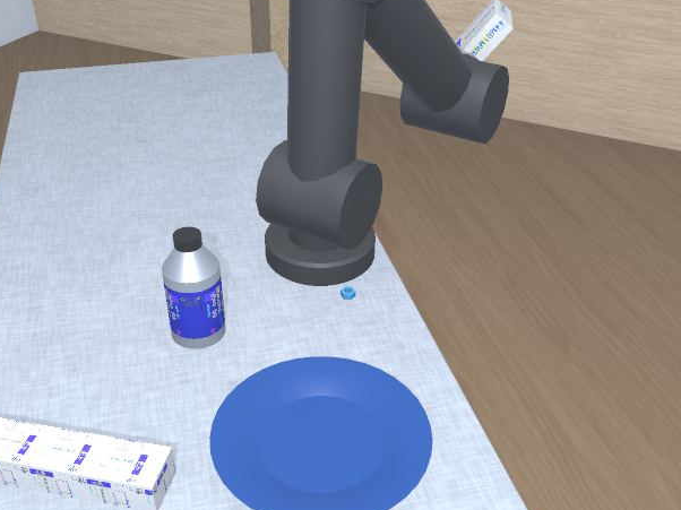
depth reading for the plate located at x=320, y=441: 73.3 centimetres.
depth reading for the surface at x=252, y=442: 72.7 centimetres.
depth reading for the box located at x=59, y=461: 66.5 centimetres.
depth reading for the bottle located at x=194, y=292: 80.0 centimetres.
